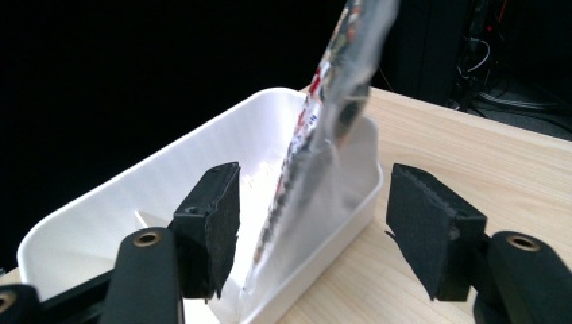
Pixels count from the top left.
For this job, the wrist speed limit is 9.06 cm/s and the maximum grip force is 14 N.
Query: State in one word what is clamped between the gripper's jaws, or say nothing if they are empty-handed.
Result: Nothing
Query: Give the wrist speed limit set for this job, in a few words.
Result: 9.06 cm/s
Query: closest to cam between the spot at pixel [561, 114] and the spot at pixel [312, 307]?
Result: the spot at pixel [312, 307]
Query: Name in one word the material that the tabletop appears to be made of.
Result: Wood
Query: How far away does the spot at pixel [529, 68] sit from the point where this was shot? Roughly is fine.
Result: 52 in
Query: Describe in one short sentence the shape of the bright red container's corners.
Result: The container is white, not red, and its corners are rounded.
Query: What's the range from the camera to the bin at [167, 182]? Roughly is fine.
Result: 10 in
